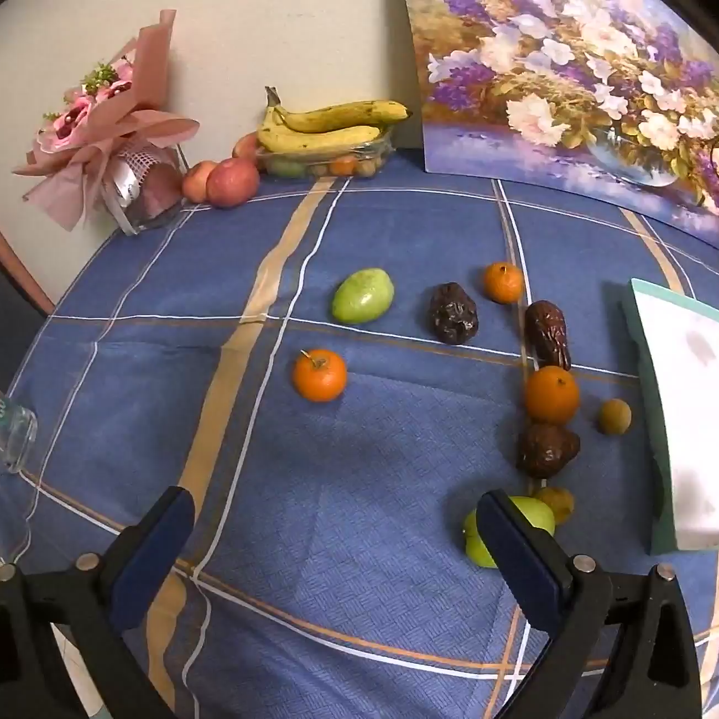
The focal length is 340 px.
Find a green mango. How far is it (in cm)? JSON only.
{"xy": [365, 295], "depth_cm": 24.0}
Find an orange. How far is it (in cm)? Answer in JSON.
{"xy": [549, 392], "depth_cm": 17.6}
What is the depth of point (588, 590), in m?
0.05
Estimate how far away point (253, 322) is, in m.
0.28
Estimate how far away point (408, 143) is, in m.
0.42
